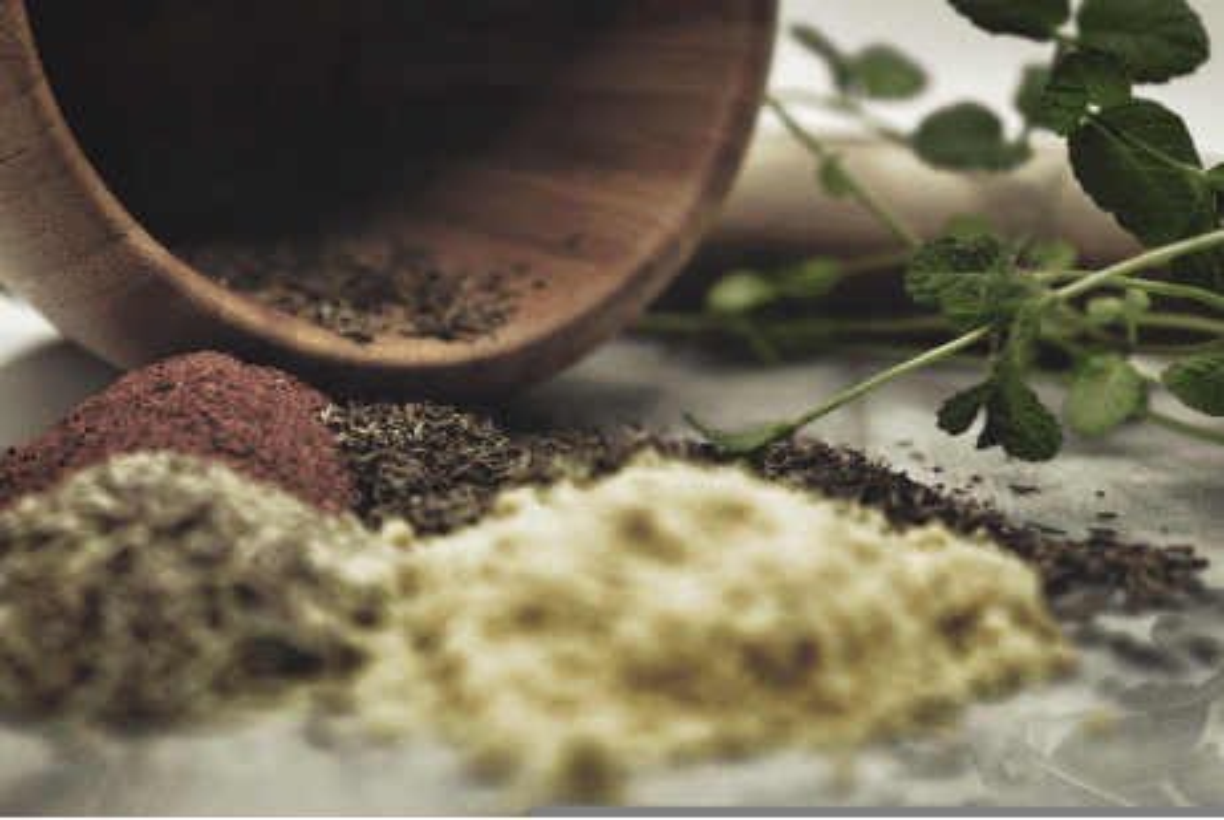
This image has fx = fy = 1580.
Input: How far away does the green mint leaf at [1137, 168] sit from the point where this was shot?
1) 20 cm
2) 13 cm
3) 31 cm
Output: 1)
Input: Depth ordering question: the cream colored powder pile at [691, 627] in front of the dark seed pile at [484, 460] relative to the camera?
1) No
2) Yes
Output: 2)
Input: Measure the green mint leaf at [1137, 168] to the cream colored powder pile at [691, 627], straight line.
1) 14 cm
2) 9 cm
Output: 2)
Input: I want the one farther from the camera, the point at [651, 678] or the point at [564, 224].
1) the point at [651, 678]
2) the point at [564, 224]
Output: 2)
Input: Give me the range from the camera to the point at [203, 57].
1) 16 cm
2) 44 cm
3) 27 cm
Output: 3)
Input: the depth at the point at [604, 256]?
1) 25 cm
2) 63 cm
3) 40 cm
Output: 1)
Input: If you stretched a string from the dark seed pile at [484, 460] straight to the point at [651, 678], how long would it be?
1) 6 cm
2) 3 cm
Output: 1)
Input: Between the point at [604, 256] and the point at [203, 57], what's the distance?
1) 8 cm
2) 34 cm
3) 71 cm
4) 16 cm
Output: 1)
